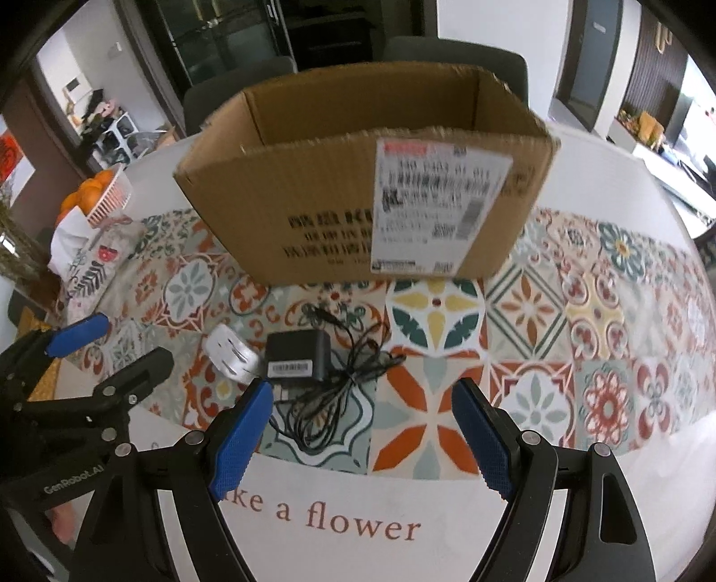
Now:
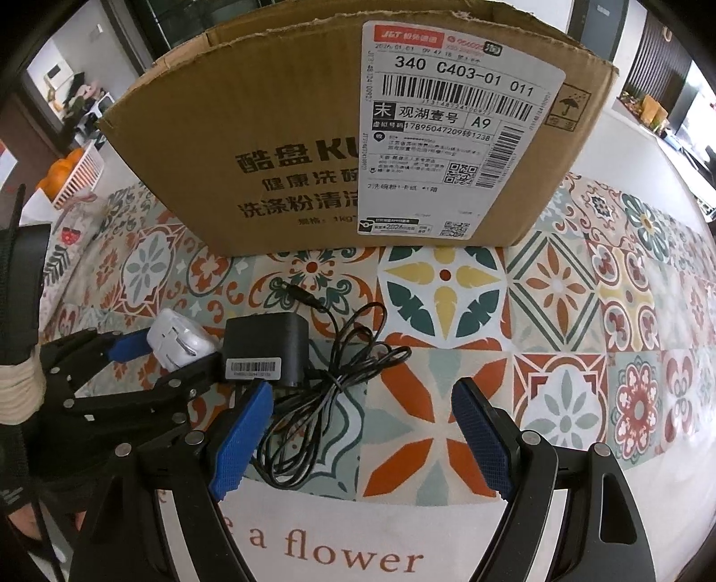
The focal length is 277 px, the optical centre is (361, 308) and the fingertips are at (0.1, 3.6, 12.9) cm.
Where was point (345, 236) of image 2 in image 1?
[361, 273]
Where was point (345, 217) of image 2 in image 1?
[362, 260]
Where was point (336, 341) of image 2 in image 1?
[352, 350]
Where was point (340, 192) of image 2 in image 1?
[359, 244]
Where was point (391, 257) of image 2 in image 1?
[395, 289]
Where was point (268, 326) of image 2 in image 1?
[303, 339]
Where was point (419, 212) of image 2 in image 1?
[415, 257]
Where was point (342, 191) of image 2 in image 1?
[361, 243]
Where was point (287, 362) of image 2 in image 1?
[316, 364]
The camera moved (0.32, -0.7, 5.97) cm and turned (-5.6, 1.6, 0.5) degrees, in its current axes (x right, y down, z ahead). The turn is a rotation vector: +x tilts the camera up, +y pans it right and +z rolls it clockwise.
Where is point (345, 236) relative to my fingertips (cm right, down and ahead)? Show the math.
Match in image 1: (361, 273)
Lens distortion: small
Without the rotation = (361, 273) rotated by (5.6, -1.6, -0.5) degrees = (353, 245)
Shift in y = 245 - 236 = 9 px, too small to triangulate
Depth by eye ≈ 17.3 cm
Right of the camera = (x - centre x) × depth / focal length = (345 - 361) × 17.3 / 277 = -1.0 cm
Down from the camera = (y - centre y) × depth / focal length = (236 - 308) × 17.3 / 277 = -4.5 cm
From the fingertips = (right, down, depth) - fingertips = (-1.0, -4.5, 17.3) - (0.1, 3.6, 12.9) = (-1.1, -8.1, 4.4) cm
Would closing now pinch that exact spot? no
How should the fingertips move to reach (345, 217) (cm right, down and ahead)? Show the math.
Match in image 1: (362, 260)
Lens distortion: too large to triangulate
Depth by eye ≈ 15.4 cm
Right of the camera ≈ -1.0 cm
Down from the camera ≈ -5.2 cm
From the fingertips = (right, down, depth) - fingertips = (-1.0, -5.2, 15.4) - (0.1, 3.6, 12.9) = (-1.1, -8.8, 2.5) cm
Would closing now pinch that exact spot? no
